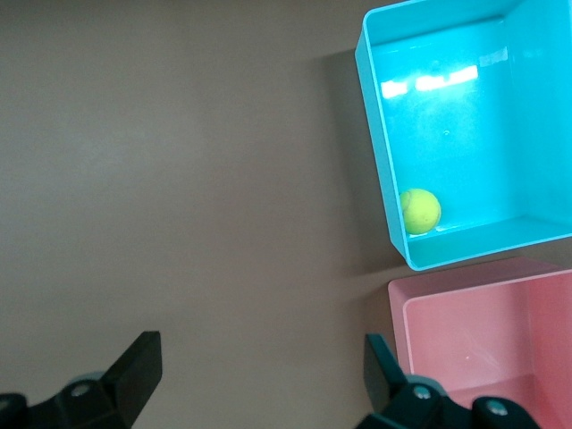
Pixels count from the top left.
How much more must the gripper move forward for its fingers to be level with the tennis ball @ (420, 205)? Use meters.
about 0.313 meters

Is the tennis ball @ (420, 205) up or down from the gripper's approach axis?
up

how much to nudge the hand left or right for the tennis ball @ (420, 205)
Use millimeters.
right 195 millimeters

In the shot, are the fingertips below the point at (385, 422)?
no

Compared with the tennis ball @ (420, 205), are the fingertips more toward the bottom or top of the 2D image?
bottom

